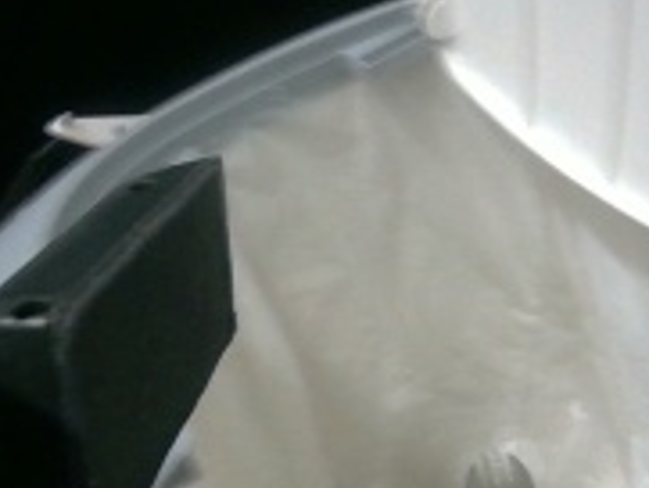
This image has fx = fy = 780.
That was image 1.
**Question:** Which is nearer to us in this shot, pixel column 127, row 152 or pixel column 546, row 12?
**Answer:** The nearer one is pixel column 546, row 12.

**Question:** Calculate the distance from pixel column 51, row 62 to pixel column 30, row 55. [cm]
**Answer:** It's about 2.3 cm.

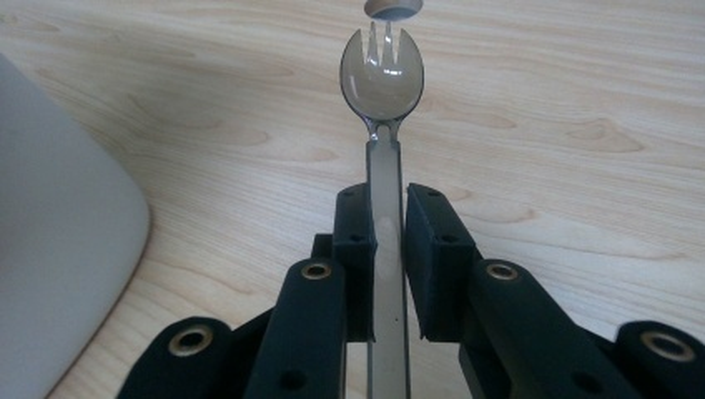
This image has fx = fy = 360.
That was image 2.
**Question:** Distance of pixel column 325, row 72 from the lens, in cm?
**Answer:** It's 27.1 cm away.

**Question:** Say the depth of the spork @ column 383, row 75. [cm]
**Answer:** About 12.2 cm from the camera.

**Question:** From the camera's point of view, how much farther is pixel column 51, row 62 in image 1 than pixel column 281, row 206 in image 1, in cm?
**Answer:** 60.5 cm.

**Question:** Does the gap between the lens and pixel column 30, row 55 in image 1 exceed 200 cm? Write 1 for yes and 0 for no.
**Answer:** 0

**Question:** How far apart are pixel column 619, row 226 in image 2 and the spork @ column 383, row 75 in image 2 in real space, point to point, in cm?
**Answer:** Around 14.4 cm.

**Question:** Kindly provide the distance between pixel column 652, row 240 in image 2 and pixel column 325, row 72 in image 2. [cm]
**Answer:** 22.4 cm or so.

